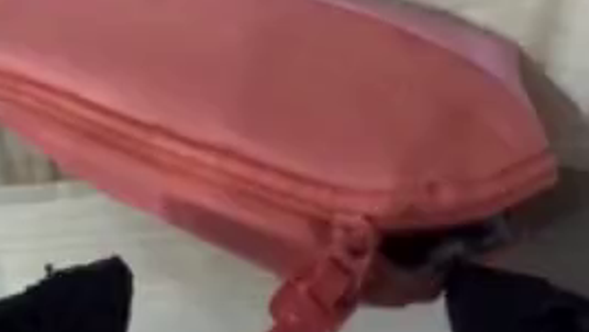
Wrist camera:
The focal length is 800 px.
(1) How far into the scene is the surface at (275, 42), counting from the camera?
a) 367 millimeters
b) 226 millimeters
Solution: b
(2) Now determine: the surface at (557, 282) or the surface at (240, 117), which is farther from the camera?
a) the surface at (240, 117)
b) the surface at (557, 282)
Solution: b
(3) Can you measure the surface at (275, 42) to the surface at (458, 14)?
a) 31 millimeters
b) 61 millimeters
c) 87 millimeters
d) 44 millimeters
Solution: b
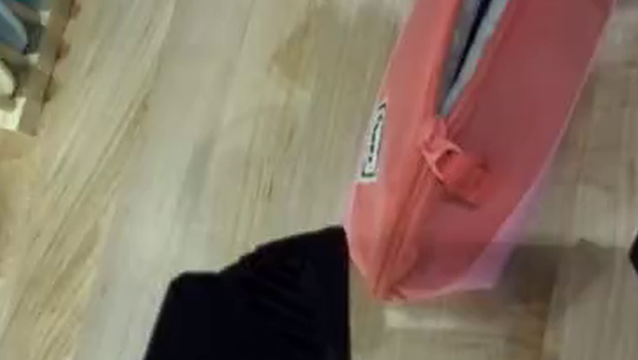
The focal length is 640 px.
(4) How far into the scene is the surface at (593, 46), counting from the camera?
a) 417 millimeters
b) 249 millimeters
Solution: b
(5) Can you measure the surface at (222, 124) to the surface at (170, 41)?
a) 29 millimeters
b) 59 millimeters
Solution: b
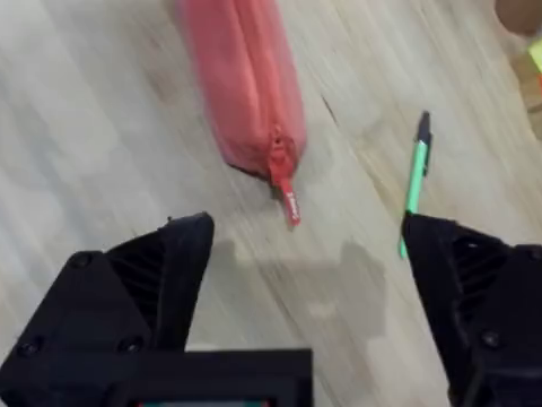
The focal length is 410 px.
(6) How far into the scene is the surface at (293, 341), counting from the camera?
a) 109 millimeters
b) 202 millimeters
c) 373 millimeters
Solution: c
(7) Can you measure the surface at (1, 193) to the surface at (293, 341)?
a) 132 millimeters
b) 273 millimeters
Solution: b
